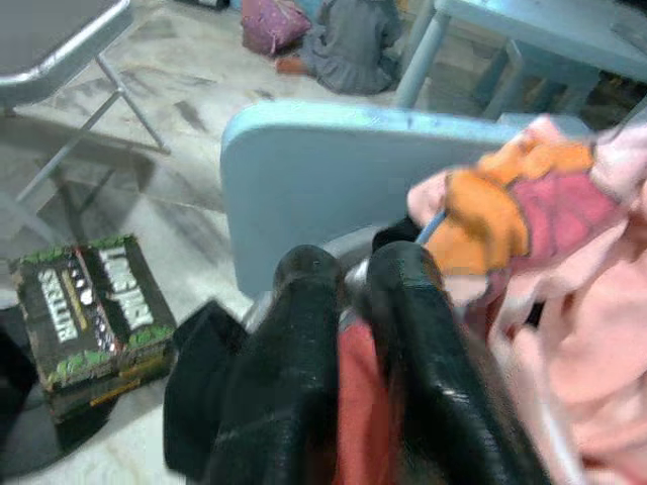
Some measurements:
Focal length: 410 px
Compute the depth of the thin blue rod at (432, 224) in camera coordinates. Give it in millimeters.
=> 180 mm
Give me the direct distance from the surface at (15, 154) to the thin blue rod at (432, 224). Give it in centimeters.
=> 116.9 cm
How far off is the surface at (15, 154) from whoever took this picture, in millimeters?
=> 992 mm
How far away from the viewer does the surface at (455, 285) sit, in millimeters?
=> 154 mm
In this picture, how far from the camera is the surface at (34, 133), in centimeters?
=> 104.4 cm
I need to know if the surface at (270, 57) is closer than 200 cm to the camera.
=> yes
